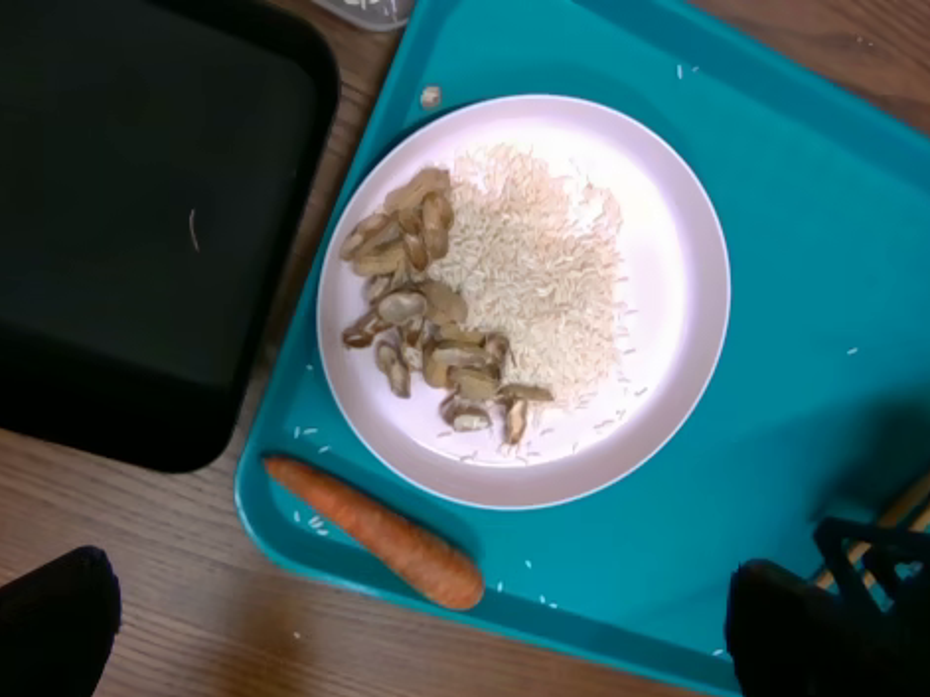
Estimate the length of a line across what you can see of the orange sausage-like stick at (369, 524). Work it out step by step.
Real size ≈ 12.5 cm
Edges: (269, 458), (480, 598)
Apparent size = √((480 - 269)² + (598 - 458)²) = 253 px
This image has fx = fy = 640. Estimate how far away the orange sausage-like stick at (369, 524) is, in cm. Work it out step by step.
Depth = focal length · real size / apparent size = 640 · 12.5 / 253 = 31.6 cm
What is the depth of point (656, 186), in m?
0.286
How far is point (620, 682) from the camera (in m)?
0.374
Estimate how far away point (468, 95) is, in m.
0.275
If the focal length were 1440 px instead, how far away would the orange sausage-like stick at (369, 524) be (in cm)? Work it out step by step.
Depth = focal length · real size / apparent size = 1440 · 12.5 / 253 = 71.1 cm
